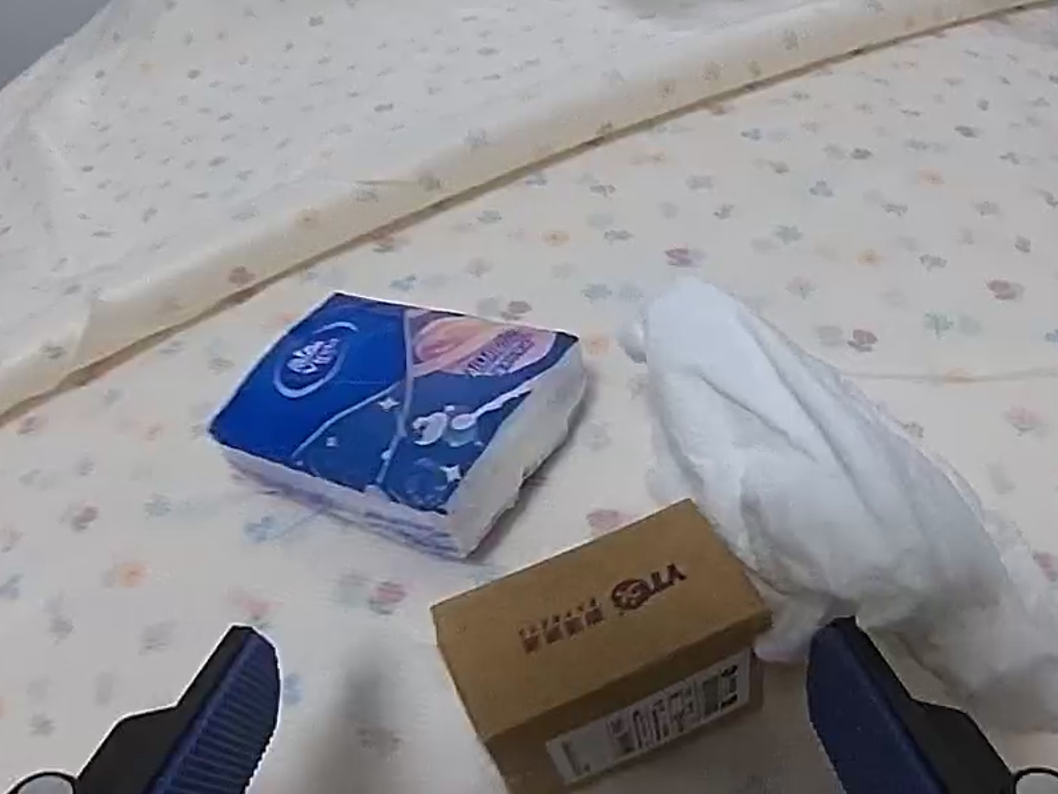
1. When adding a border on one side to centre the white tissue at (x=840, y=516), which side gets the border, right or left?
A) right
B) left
A) right
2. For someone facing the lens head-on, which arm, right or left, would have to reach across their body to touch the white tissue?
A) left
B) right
B) right
